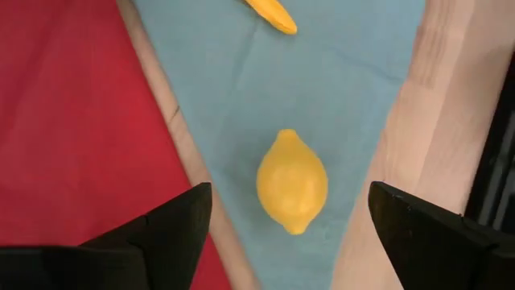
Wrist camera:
For my lab report, what is the width of the lemon in centimetres? Number only.
4.6
Let me know the depth of the lemon. Report lengths in centimetres. Number only.
14.9
